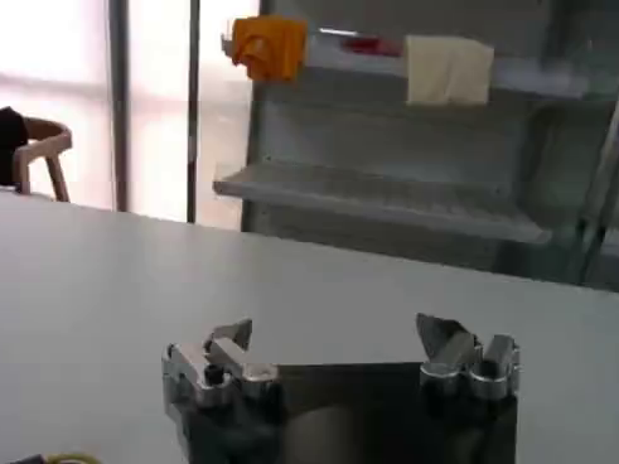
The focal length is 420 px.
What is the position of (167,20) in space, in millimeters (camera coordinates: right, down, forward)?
(-565, -838, 1691)

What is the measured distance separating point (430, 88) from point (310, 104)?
52.0cm

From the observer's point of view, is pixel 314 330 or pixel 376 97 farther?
pixel 376 97

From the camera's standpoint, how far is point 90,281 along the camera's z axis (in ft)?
1.382

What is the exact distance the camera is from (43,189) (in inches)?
79.67

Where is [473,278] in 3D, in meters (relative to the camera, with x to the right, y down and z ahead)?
(0.212, 0.059, 0.529)

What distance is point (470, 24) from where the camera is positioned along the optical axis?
4.213ft

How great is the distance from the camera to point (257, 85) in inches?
56.67

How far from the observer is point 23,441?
23.5cm

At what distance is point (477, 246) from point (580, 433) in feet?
3.922

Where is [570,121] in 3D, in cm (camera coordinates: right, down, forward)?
(79.6, -33.6, 123.5)

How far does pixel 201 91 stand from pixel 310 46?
2.586ft

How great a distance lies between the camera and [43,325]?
342 mm

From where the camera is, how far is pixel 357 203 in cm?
110.5

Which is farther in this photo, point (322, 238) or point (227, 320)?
point (322, 238)

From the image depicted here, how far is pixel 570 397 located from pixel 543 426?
0.052 metres

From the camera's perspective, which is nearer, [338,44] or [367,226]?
[338,44]

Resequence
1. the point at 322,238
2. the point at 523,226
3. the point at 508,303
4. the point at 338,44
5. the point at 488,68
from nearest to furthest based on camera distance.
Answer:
1. the point at 508,303
2. the point at 488,68
3. the point at 523,226
4. the point at 338,44
5. the point at 322,238

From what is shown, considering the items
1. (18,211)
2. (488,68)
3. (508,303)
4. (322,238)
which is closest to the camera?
(508,303)

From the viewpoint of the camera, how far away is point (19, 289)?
39.5 cm

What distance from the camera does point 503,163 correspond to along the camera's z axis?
1.351 m

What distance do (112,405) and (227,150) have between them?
1.567 metres

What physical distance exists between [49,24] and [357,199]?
163.1 cm
